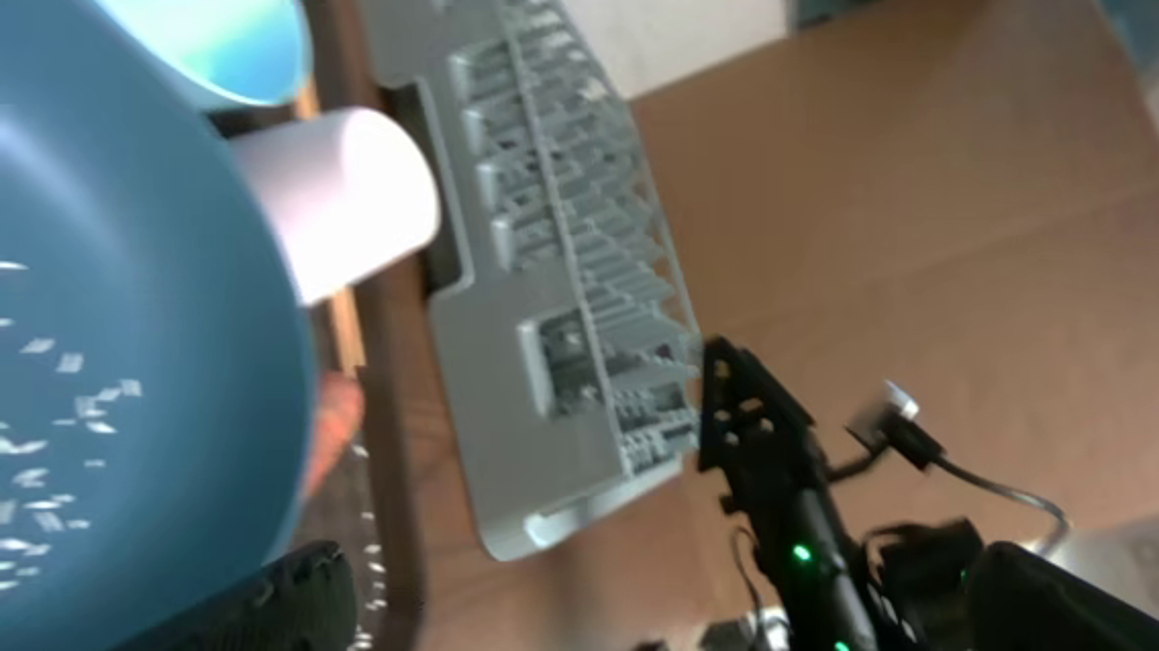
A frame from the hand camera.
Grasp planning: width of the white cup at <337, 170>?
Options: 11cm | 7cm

7cm

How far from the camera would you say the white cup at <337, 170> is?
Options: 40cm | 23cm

23cm

